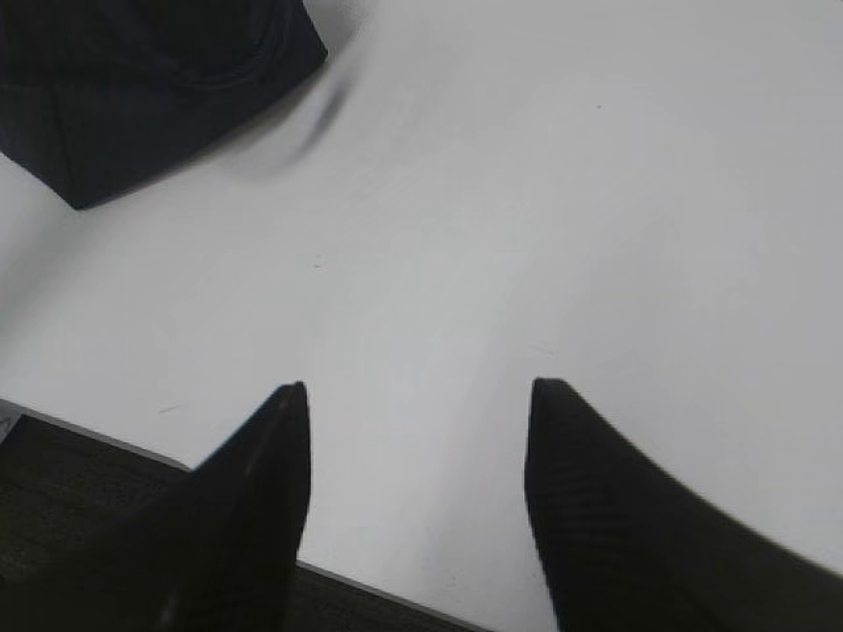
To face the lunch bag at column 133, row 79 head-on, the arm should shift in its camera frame up.
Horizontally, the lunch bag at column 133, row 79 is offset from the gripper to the left.
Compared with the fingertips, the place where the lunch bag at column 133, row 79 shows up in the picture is higher.
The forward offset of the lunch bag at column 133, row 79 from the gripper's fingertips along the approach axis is 31 cm.
